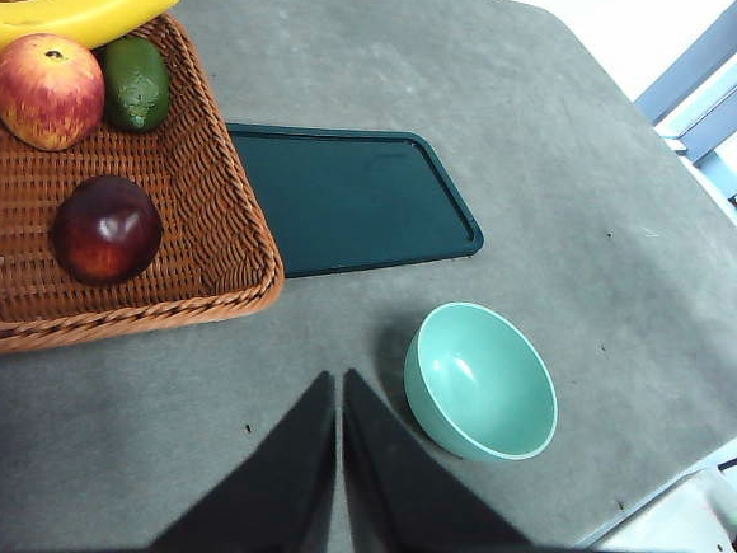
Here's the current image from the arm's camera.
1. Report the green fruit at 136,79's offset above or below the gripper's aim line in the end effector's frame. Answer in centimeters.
up: 3.9 cm
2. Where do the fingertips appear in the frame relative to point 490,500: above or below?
above
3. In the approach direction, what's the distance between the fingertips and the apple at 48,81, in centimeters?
27.6 cm
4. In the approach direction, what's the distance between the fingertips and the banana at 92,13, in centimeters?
34.4 cm
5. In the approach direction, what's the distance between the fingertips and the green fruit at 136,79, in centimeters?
33.4 cm
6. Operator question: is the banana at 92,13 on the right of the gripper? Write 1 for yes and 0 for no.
0
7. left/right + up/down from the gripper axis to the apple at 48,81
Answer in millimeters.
left: 186 mm, then up: 41 mm
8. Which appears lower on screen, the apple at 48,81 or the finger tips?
the finger tips
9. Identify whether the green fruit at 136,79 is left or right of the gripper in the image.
left
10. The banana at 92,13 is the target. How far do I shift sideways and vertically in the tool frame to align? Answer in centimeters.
left: 17.9 cm, then up: 8.4 cm
